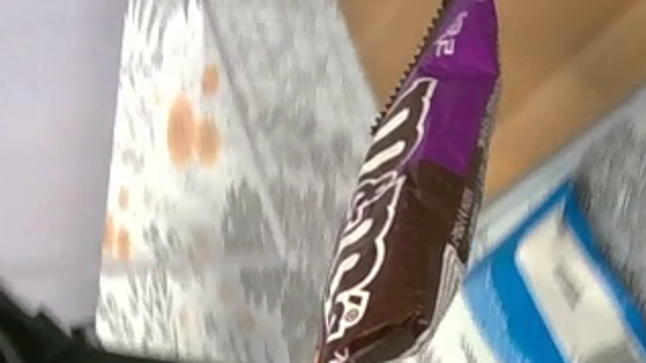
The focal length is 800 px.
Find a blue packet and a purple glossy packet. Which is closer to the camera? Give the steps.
Blue packet: at (555, 315), depth ~ 27.8 cm
Purple glossy packet: at (408, 227), depth ~ 12.7 cm
Comparison: 12.7 < 27.8
Closer: purple glossy packet
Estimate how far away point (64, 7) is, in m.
0.61
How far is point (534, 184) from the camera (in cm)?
30.1
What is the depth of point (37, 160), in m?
0.65
